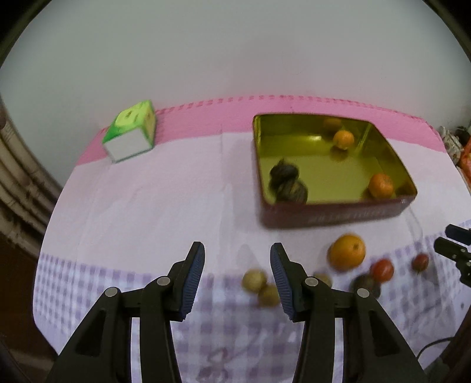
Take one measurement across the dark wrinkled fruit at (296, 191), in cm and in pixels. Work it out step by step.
Actual size ≈ 3.7 cm
Endpoints: (277, 190), (307, 192)
Apparent size = sqrt((307 - 277)^2 + (192 - 190)^2) = 30 px
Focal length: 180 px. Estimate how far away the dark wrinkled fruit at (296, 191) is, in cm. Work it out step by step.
Distance = focal length * actual size / apparent size = 180 * 3.7 / 30 = 22.2 cm
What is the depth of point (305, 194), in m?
0.207
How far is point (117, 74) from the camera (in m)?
0.312
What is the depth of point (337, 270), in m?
0.173
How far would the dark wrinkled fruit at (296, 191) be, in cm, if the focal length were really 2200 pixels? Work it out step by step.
Distance = focal length * actual size / apparent size = 2200 * 3.7 / 30 = 271.3 cm
